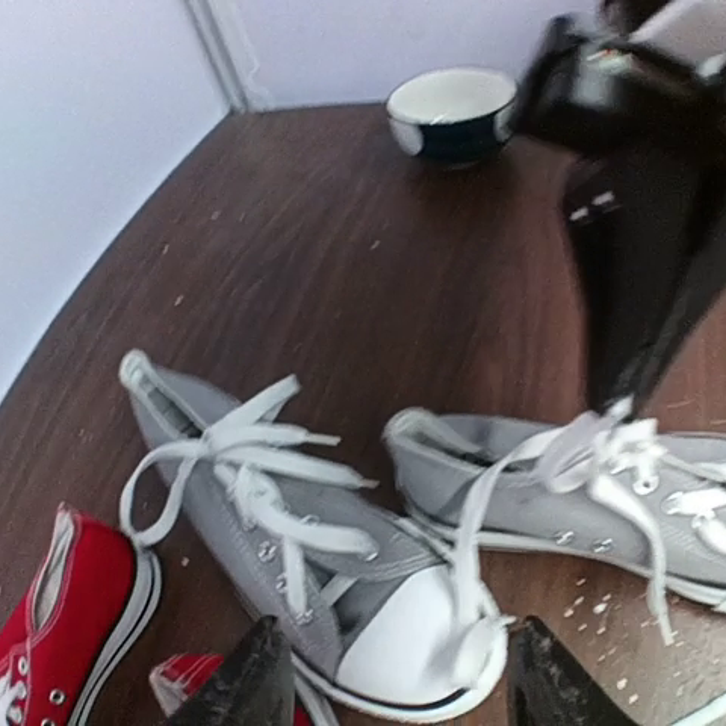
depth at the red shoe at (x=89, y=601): 21.7 centimeters
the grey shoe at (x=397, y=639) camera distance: 19.1 centimeters
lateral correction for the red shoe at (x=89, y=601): left
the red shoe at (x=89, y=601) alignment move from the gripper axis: 16.2 centimeters to the left and 10.9 centimeters down
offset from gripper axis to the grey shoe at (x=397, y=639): 0.1 centimeters to the left and 9.0 centimeters down
